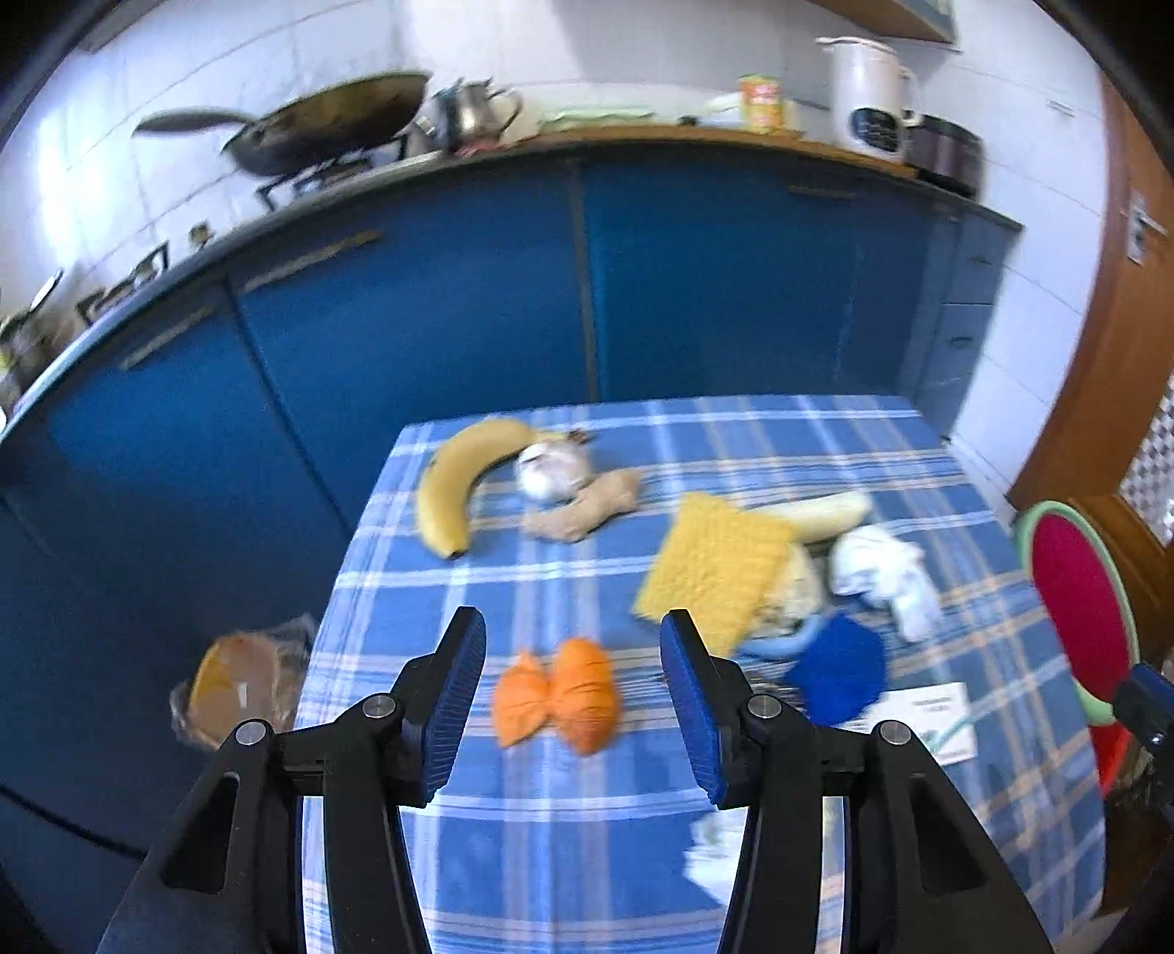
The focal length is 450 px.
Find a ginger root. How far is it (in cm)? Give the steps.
Location: (613, 492)
Edge pixels: (535, 536), (639, 481)
Apparent size = √((639 − 535)² + (536 − 481)²) = 118 px
Physical size ≈ 8.3 cm
Depth = focal length × physical size / apparent size = 450 × 8.3 / 118 = 31.7 cm
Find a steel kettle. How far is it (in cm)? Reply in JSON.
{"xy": [475, 120], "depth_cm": 57.3}
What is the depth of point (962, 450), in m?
1.08
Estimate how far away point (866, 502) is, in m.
0.25
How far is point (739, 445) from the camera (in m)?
0.36
